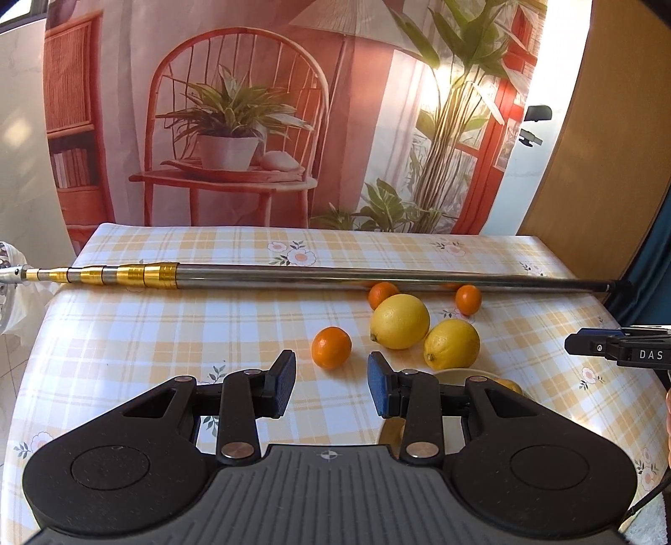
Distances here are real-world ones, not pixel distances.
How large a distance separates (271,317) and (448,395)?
257 mm

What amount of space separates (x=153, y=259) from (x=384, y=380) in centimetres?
36.7

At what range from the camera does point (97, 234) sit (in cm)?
39.4

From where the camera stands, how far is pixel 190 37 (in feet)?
1.465

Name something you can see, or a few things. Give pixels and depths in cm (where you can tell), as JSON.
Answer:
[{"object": "checked tablecloth", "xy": [167, 335], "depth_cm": 28.4}, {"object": "long telescopic metal pole", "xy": [293, 275], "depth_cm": 35.0}, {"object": "wooden panel", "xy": [607, 146]}]

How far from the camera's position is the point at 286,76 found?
545 millimetres

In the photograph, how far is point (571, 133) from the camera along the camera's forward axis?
0.492m

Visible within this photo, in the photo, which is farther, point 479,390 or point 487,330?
point 487,330

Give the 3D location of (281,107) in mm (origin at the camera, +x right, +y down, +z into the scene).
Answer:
(-103, -375, 591)

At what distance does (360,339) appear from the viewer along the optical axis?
0.326 m

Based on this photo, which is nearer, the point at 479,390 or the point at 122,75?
the point at 479,390

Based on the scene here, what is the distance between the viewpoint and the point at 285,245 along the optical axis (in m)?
0.440

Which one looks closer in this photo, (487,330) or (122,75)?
(487,330)

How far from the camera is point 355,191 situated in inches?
29.69

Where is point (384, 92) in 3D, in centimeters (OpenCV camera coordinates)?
(12.1, -41.9, 59.0)

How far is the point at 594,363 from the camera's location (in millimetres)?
336

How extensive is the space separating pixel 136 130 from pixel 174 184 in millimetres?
171

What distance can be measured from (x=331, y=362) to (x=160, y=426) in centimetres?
22.1
